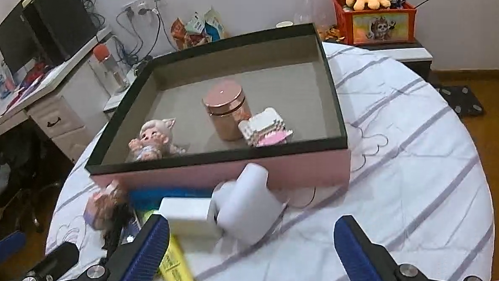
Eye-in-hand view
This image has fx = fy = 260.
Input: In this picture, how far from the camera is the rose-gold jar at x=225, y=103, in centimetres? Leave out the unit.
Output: 26.2
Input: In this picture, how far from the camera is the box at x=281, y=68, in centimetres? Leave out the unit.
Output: 37.4
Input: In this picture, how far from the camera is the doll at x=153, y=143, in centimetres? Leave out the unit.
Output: 27.3
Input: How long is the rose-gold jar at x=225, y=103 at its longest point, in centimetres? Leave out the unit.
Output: 6.7
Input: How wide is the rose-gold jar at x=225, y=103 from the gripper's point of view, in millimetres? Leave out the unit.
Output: 43
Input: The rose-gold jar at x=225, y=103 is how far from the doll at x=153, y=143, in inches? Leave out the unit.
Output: 3.6
